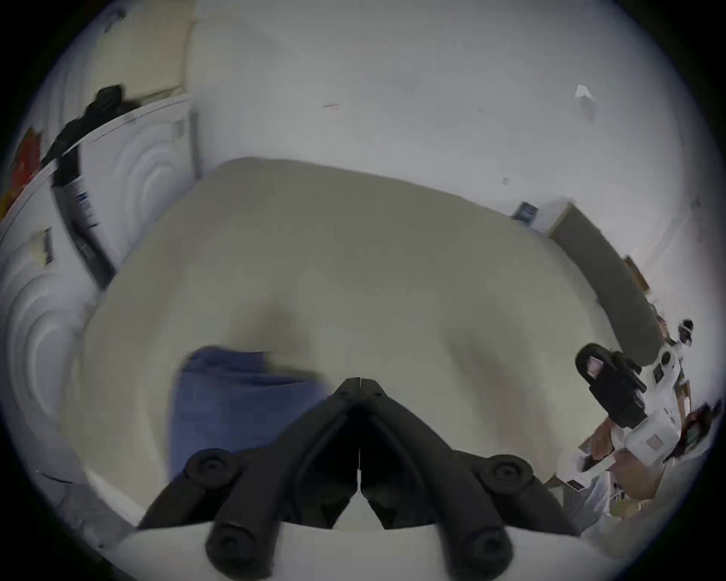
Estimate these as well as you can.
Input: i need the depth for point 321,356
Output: The z-distance from the camera to point 321,356 is 0.299 m.
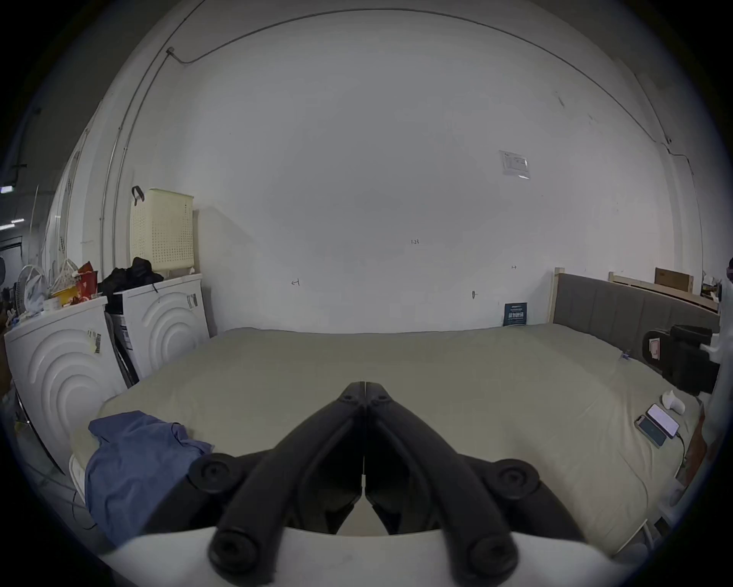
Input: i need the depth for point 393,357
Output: The z-distance from the camera to point 393,357 is 0.806 m.
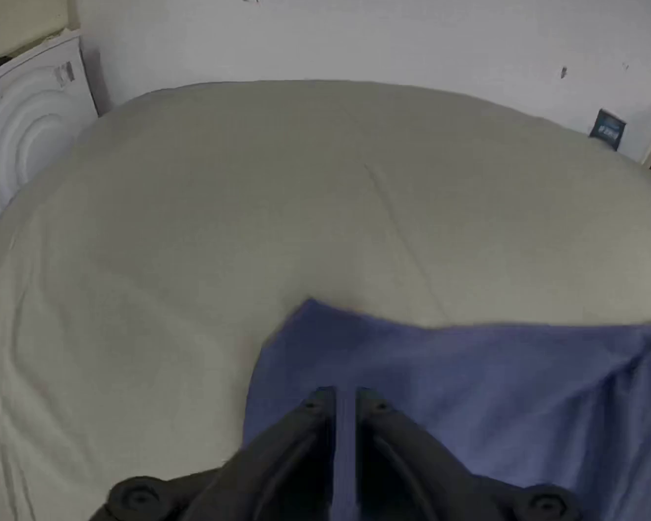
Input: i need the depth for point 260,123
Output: The z-distance from the camera to point 260,123 is 0.418 m.
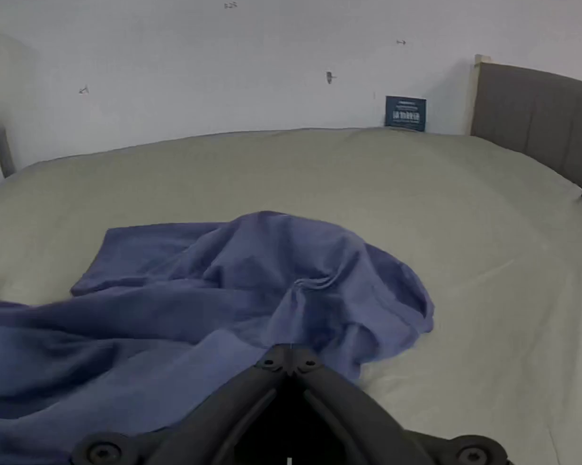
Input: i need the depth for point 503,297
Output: The z-distance from the camera to point 503,297 is 0.227 m.
